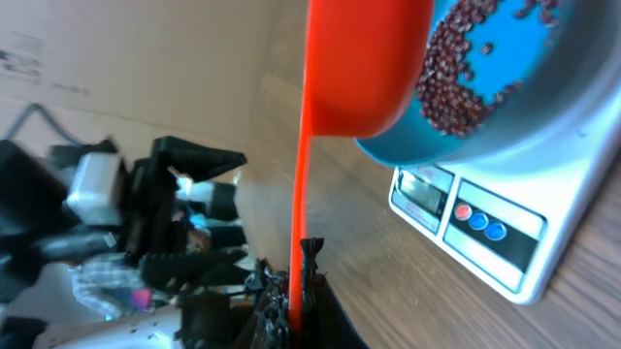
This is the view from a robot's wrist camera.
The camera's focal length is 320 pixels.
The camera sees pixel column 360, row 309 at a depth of 36.4 cm.
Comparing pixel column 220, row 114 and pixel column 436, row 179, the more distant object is pixel column 220, row 114.
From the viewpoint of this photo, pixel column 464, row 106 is 22.1 cm away.
